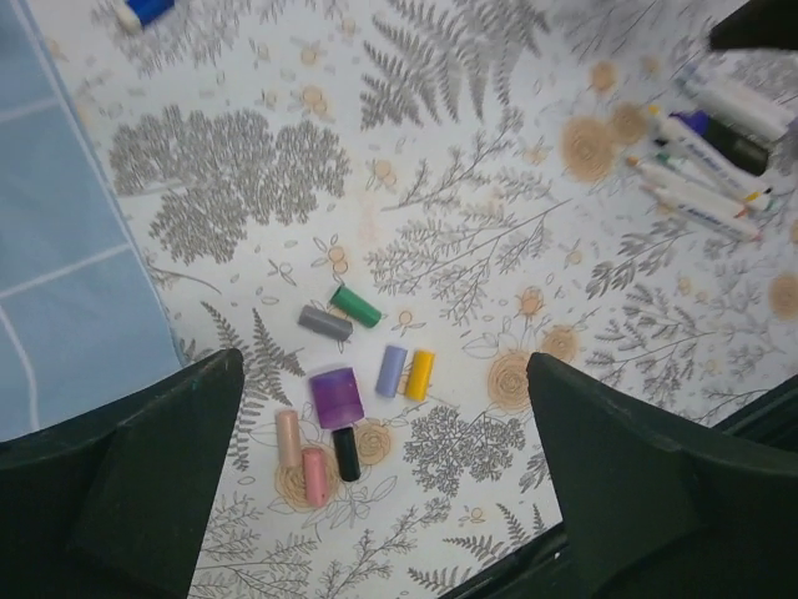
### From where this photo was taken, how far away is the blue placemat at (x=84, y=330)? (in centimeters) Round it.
26 centimeters.

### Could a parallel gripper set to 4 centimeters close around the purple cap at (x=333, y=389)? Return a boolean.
true

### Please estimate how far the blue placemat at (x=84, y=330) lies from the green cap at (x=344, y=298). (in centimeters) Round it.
roughly 14 centimeters

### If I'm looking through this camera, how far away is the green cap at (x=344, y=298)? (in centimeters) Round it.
Roughly 29 centimeters.

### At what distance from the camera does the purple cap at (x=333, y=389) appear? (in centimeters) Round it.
28 centimeters.

